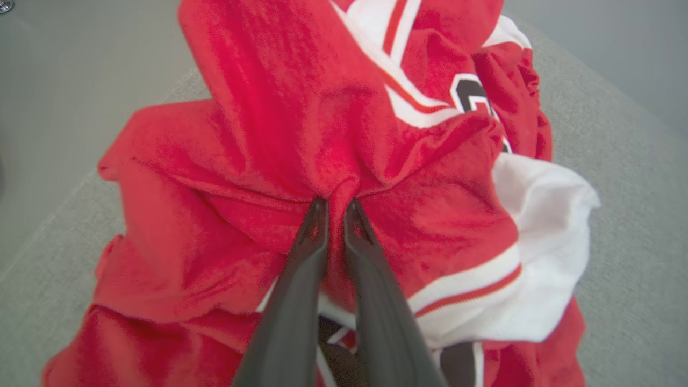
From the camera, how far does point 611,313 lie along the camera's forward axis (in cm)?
14.3

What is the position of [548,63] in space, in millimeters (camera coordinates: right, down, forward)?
(168, -100, 209)

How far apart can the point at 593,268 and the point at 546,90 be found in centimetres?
13.0

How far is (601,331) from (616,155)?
125 millimetres

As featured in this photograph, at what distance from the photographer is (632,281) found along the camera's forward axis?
15.1cm

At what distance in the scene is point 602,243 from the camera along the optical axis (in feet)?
0.514

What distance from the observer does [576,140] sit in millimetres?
182

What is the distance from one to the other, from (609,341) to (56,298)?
1.026ft

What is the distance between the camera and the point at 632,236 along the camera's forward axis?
0.161 meters

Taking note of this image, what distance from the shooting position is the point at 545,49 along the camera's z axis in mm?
216

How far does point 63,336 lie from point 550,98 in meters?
0.348

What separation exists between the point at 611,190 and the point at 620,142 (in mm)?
48

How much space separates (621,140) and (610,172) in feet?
0.123

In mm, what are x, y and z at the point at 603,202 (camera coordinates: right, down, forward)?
(172, 11, 167)

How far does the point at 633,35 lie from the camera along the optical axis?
13.39 inches

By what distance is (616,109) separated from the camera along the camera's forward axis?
0.667 ft

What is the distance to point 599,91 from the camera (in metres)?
0.207

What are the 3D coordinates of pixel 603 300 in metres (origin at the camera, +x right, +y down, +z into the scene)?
(0.151, 0.066, 0.145)
